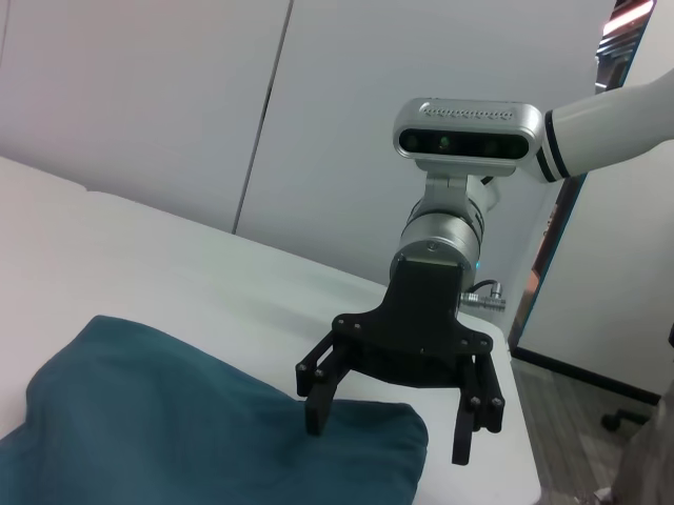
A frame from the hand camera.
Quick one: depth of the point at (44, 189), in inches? 33.1 in
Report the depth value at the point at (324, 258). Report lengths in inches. 35.5 in
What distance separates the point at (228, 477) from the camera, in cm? 34.6 cm
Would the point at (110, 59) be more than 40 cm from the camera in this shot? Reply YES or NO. YES
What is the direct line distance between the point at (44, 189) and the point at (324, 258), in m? 0.379 m
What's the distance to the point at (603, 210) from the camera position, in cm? 264.3 cm
